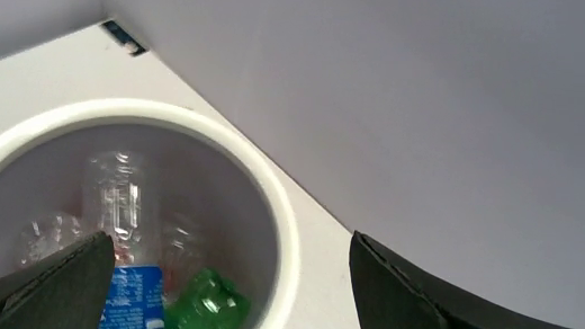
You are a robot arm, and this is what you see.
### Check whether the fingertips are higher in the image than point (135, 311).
yes

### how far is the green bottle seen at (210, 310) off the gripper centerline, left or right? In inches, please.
1.1 left

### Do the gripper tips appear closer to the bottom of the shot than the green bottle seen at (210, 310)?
no

